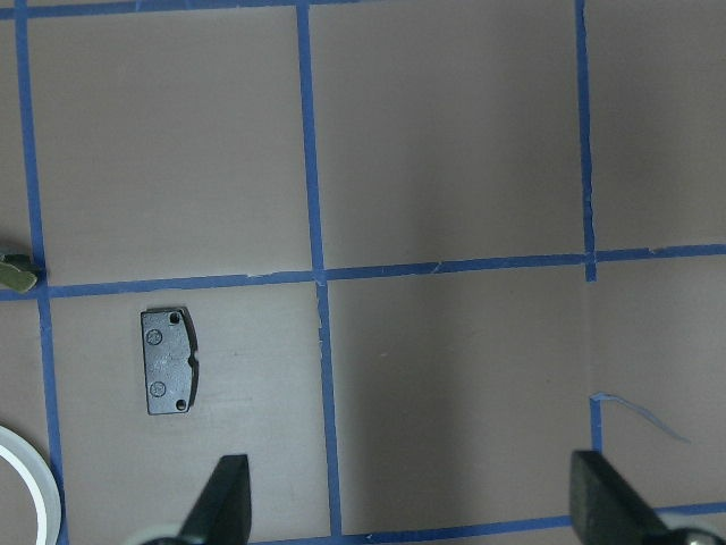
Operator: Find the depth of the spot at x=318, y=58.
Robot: The depth is 0.458 m.
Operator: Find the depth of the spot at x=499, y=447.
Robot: The depth is 0.475 m.
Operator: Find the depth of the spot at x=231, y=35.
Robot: The depth is 0.455 m.
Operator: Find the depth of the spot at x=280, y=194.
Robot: The depth is 0.461 m.
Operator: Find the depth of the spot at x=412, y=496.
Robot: The depth is 0.473 m.
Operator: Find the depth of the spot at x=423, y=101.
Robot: The depth is 0.463 m.
